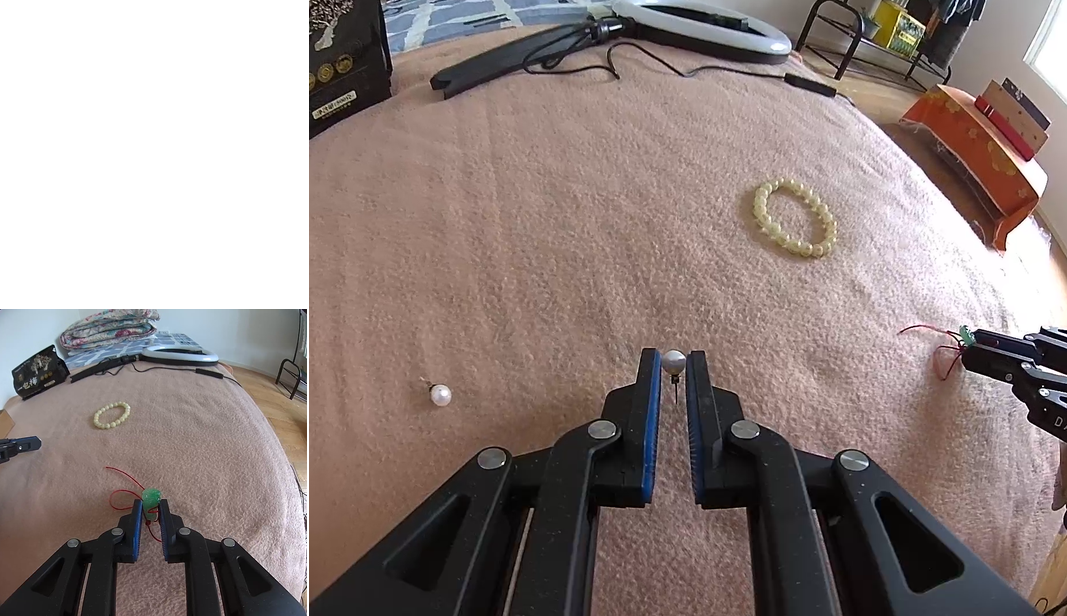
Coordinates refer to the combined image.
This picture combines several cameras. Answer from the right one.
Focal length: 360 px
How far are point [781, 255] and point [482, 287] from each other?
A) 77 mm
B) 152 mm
B
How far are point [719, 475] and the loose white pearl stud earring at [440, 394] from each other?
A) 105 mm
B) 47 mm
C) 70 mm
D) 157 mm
A
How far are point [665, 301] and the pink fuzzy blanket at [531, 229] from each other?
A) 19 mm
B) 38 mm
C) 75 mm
C
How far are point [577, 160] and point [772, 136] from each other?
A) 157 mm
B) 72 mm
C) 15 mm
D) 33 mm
A
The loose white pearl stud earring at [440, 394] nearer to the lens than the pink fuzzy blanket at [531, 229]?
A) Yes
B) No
A
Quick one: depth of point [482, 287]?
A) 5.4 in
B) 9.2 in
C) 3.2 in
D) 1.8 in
A
